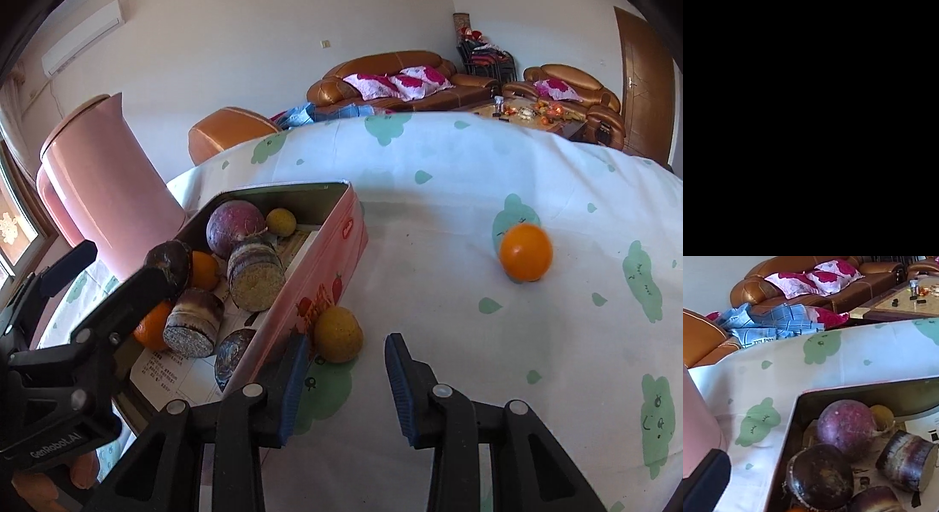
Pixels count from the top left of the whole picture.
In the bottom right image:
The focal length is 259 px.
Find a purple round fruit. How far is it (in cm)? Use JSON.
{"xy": [846, 429], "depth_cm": 19.7}
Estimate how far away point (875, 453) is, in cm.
21.5
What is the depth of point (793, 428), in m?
0.214
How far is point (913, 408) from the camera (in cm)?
24.8
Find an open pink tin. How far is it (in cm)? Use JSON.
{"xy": [878, 389], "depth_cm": 23.8}
